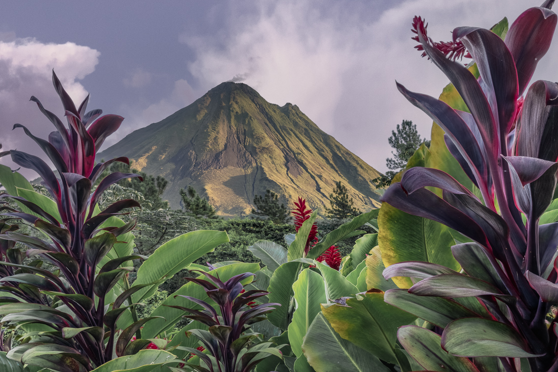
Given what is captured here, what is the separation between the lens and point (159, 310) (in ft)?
3.68

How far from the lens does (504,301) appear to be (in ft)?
1.47

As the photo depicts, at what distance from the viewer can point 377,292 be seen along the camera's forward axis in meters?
0.64

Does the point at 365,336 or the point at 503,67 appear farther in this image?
the point at 365,336

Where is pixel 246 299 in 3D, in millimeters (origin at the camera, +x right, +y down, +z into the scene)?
(-80, 285, 843)

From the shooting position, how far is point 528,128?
47 centimetres

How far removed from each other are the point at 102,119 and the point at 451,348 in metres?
0.96

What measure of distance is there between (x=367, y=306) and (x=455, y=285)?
0.27 m

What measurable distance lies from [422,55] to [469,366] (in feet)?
3.86

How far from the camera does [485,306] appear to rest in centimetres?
52

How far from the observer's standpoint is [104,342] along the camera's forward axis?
0.92 metres

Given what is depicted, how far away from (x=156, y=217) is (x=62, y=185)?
810cm

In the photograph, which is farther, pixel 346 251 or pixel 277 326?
pixel 346 251

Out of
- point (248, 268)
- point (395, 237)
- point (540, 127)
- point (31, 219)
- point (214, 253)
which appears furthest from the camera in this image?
point (214, 253)

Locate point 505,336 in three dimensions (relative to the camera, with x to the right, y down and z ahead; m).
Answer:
(0.28, 0.19, 0.42)

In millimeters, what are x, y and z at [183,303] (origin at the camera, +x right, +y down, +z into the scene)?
(-320, 393, 1129)

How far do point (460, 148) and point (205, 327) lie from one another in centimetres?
102

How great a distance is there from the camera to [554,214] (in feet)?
3.24

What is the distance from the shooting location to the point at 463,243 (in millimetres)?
502

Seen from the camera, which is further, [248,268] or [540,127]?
[248,268]

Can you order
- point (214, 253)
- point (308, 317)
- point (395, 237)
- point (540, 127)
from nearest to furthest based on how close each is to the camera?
point (540, 127) < point (395, 237) < point (308, 317) < point (214, 253)

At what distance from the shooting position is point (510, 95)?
1.56 ft

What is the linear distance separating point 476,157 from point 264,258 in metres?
1.41
